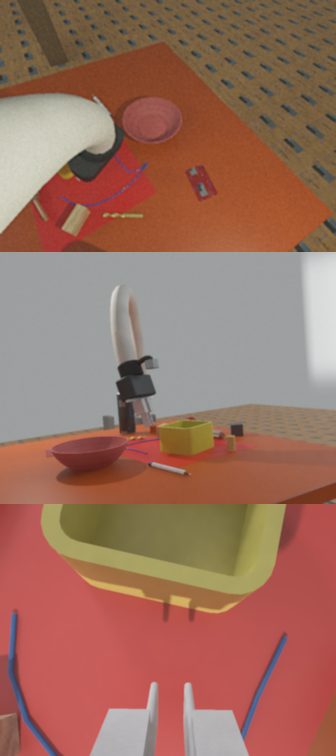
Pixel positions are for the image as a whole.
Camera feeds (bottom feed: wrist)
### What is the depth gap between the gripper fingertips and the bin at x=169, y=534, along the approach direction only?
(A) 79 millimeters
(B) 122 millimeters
(A) 79 millimeters

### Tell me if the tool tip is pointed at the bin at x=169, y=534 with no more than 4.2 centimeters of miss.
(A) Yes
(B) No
(B) No

